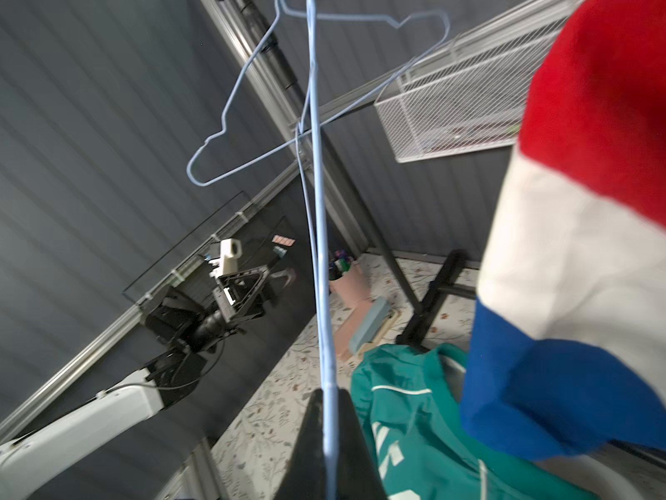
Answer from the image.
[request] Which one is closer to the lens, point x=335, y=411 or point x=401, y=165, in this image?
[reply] point x=335, y=411
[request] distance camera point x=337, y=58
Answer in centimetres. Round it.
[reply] 60
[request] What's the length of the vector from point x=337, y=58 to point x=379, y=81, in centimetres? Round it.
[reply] 11
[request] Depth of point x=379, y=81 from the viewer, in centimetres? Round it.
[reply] 56
